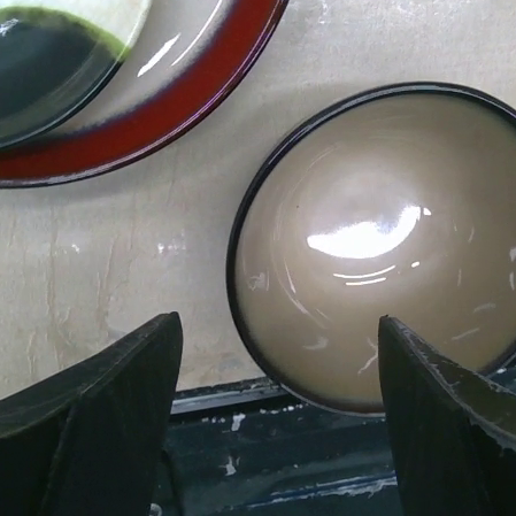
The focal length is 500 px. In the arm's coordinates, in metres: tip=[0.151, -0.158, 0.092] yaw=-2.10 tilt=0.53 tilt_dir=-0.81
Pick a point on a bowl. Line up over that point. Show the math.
Bowl: at (395, 240)
Where the gripper would land: (265, 274)
Error right in the image ≈ 0.068 m
Error up in the image ≈ -0.005 m (measured parallel to the ground, though from here the point appears above the landing spot)
Image right, in the arm's axes = (cos(yaw), sin(yaw)) = (cos(-2.10), sin(-2.10)) = (-0.505, -0.863)
Image up, in the arm's axes = (-sin(yaw), cos(yaw)) = (0.863, -0.505)
Move = error right * image right + error up * image up = 0.068 * (-0.505, -0.863) + (-0.005) * (0.863, -0.505) = (-0.039, -0.056) m
Goal = tip + move = (0.151, -0.158) + (-0.039, -0.056) = (0.112, -0.214) m
Length of the move = sqrt((-0.039)^2 + (-0.056)^2) = 0.068 m
Already lined up (within 0.02 m)? 0.068 >= 0.02, so no
